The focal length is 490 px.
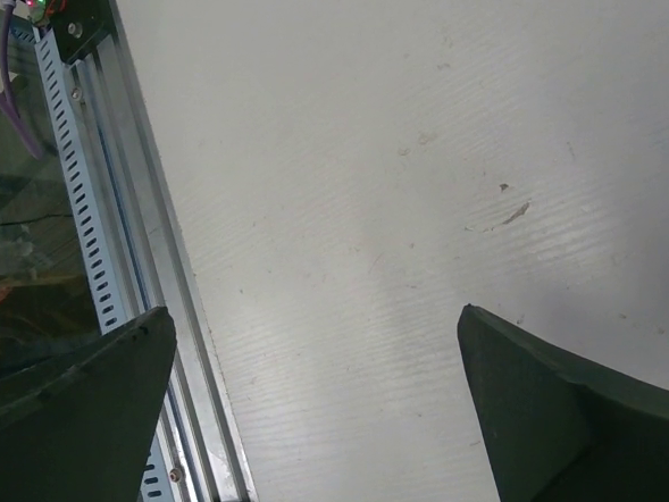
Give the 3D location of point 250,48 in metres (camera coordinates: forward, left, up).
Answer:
(0.349, 0.060, 0.144)

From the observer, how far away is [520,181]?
0.262 meters

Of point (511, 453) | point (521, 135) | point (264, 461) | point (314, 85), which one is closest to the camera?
point (511, 453)

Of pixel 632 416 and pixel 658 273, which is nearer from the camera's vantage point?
pixel 632 416

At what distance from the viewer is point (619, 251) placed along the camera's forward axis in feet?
0.786

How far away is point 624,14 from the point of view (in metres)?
0.239

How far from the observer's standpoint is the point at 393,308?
297 millimetres

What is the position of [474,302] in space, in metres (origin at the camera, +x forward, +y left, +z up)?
(0.273, -0.077, -0.029)

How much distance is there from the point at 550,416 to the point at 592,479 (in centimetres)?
1.5

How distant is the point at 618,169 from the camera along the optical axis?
0.240 m

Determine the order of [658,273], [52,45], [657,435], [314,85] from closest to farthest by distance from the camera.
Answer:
[657,435] → [658,273] → [314,85] → [52,45]

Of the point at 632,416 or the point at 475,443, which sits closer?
the point at 632,416

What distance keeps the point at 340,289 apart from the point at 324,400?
0.075 meters

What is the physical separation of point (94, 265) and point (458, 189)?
336mm

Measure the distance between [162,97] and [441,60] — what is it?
22.9 cm

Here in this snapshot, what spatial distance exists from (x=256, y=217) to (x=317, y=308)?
8.0 centimetres

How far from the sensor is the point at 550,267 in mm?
255

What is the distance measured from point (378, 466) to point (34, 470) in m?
0.258

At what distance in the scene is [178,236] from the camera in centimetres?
38.8

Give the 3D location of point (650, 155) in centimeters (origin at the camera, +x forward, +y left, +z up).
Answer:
(23.4, -14.9, 4.5)

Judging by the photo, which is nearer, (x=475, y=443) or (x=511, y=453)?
(x=511, y=453)

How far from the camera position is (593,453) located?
0.079 meters

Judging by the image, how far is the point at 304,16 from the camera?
327 mm
